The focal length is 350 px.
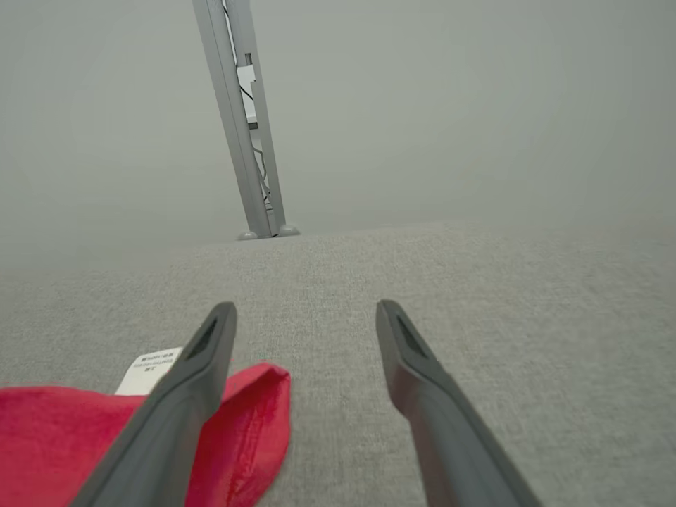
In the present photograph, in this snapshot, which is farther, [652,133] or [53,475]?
[652,133]

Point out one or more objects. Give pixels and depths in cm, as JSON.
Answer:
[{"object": "plain pale wall", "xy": [484, 105], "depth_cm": 54.0}, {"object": "leaning metal post", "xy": [241, 140], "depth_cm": 54.9}]

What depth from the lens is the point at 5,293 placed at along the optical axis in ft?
0.82

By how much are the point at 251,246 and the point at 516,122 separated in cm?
45.9

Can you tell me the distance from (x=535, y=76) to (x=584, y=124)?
110 millimetres

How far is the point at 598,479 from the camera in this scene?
121mm

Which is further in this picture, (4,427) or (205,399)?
(4,427)

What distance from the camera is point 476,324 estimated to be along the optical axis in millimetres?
192

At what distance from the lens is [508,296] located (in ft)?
0.70

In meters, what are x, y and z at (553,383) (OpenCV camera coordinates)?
(0.094, 0.057, 0.157)

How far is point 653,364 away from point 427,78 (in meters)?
0.46

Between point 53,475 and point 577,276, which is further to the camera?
point 577,276

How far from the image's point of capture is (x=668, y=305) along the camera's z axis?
0.669ft

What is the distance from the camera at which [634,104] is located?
541mm

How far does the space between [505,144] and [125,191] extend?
2.025 ft

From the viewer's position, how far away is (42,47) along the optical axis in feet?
1.51

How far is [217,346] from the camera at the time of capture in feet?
0.27

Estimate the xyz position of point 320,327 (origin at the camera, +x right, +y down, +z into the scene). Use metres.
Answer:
(-0.011, 0.042, 0.192)
